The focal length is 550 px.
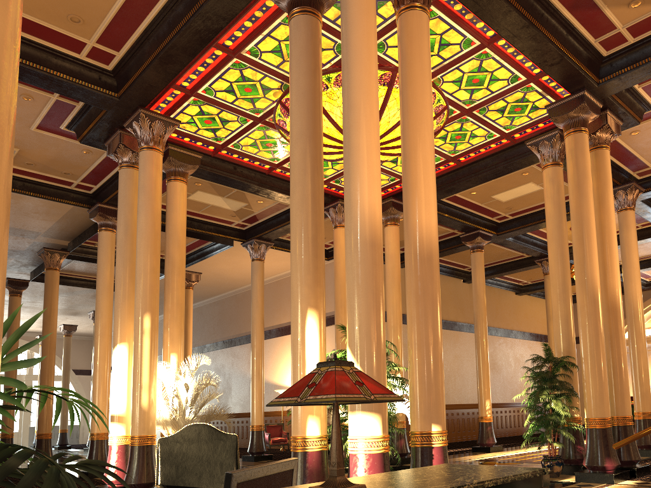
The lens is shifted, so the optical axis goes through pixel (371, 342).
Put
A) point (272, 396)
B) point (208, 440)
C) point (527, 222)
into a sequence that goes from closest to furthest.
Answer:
1. point (208, 440)
2. point (527, 222)
3. point (272, 396)

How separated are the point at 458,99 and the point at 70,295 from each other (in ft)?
62.8

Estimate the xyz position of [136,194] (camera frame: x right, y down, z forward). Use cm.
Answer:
(-393, -248, 925)

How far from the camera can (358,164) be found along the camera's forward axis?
501 centimetres

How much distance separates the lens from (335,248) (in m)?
12.6

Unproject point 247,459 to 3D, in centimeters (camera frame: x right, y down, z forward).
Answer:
(-309, 303, 1428)

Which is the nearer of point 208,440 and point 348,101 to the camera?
point 208,440

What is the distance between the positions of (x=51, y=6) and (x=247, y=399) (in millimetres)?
15828

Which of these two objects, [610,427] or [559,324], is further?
[559,324]

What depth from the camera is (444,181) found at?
472 inches

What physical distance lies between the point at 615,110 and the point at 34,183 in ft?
37.1

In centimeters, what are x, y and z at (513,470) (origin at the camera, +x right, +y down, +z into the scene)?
(59, 51, 222)

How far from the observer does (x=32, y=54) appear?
7429 millimetres

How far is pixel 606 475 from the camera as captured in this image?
7.78m

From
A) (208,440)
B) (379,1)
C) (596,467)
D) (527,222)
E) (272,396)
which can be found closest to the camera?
(208,440)

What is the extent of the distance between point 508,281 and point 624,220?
33.0ft

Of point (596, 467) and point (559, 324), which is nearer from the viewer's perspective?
point (596, 467)

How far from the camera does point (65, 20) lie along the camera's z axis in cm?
701

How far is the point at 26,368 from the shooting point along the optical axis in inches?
1200

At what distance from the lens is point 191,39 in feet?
22.9

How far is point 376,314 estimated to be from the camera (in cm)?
486

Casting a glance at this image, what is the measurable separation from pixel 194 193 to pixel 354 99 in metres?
8.37

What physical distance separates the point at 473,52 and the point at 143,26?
4.44m
